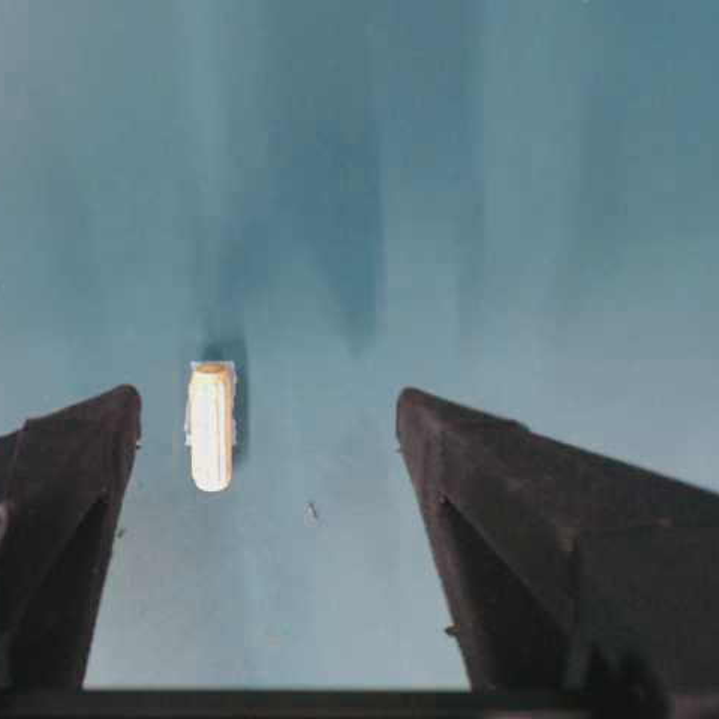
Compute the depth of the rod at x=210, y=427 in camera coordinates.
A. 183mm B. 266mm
A.
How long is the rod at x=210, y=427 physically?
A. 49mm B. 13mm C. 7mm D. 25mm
D.
